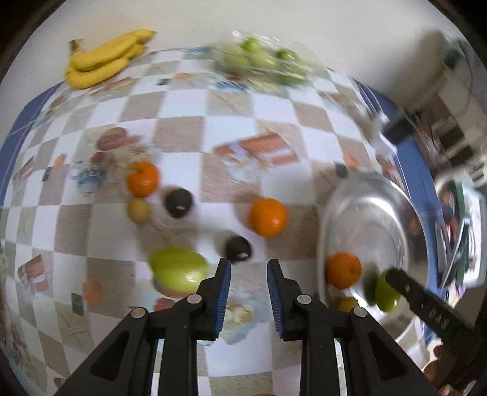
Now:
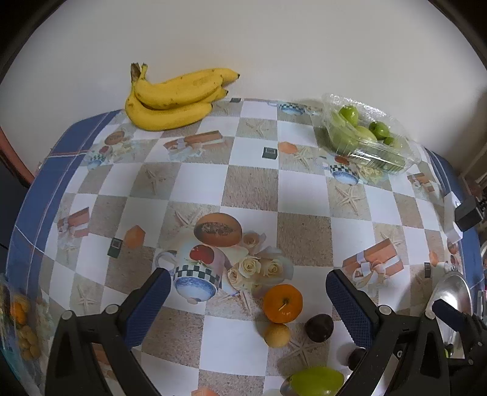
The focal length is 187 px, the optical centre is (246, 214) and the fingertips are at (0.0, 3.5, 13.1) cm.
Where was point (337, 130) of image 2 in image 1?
[229, 55]
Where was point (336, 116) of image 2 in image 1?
[230, 45]
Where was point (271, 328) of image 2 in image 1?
[131, 200]
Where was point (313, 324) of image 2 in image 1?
[170, 198]
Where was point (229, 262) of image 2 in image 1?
[113, 158]
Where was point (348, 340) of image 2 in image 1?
[225, 227]
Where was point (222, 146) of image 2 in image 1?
[130, 85]
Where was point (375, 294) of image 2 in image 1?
[255, 180]
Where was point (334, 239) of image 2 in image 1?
[206, 131]
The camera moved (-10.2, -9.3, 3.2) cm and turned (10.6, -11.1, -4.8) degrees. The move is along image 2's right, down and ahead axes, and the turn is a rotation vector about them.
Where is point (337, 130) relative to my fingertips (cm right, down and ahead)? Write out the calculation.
In image 1: (229, 55)
Lens distortion: too large to triangulate
Depth by eye ≈ 23.2 cm
Right of the camera ≈ 13.4 cm
Down from the camera ≈ -12.4 cm
From the fingertips = (right, down, depth) − fingertips = (13.4, -12.4, 23.2) − (0.0, 3.5, 13.1) = (13.4, -15.9, 10.1) cm
Would closing now pinch that exact spot? no
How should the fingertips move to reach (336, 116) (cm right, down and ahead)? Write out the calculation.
In image 1: (230, 45)
Lens distortion: too large to triangulate
Depth by eye ≈ 24.8 cm
Right of the camera ≈ 14.5 cm
Down from the camera ≈ -15.9 cm
From the fingertips = (right, down, depth) − fingertips = (14.5, -15.9, 24.8) − (0.0, 3.5, 13.1) = (14.5, -19.4, 11.7) cm
Would closing now pinch that exact spot? no
